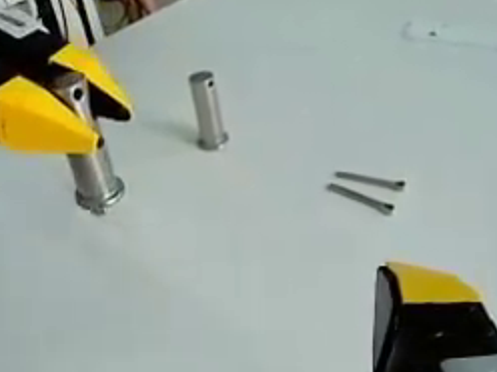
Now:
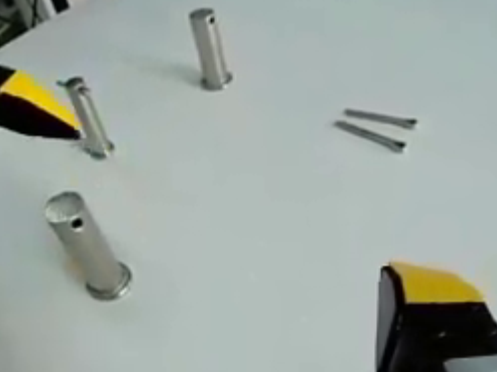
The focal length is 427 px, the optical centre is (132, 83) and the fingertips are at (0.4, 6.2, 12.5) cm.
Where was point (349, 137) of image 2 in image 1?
[341, 200]
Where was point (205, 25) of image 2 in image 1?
[204, 87]
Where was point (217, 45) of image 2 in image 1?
[215, 106]
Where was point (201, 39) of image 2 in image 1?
[199, 100]
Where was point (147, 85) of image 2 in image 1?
[145, 140]
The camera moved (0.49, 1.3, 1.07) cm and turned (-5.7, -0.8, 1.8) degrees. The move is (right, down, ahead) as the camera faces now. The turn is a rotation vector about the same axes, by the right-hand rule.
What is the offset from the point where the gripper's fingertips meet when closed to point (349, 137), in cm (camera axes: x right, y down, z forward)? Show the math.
In image 1: (341, 200)
Lens distortion: too large to triangulate
Depth ≈ 24.9 cm
Right of the camera ≈ 14.0 cm
Down from the camera ≈ 3.5 cm
Offset = (right, down, depth) - fingertips = (14.0, 3.5, 24.9) - (0.4, 6.2, 12.5) = (13.6, -2.7, 12.4) cm
Between the fingers? no
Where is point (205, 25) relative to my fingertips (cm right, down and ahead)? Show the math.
In image 1: (204, 87)
Lens distortion: too large to triangulate
Depth ≈ 31.4 cm
Right of the camera = (x - centre x) * depth / focal length = (205 - 132) * 31.4 / 427 = 5.4 cm
Down from the camera = (y - centre y) * depth / focal length = (25 - 83) * 31.4 / 427 = -4.3 cm
Offset = (right, down, depth) - fingertips = (5.4, -4.3, 31.4) - (0.4, 6.2, 12.5) = (5.0, -10.5, 18.9) cm
Between the fingers? no
